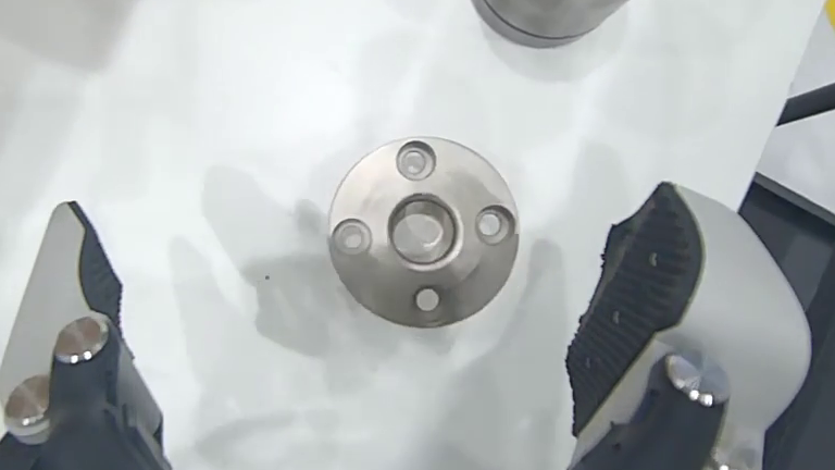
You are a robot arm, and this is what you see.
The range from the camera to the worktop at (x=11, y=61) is eighteen centimetres.
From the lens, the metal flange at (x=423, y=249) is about sixteen centimetres away.
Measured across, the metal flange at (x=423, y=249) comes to six centimetres.
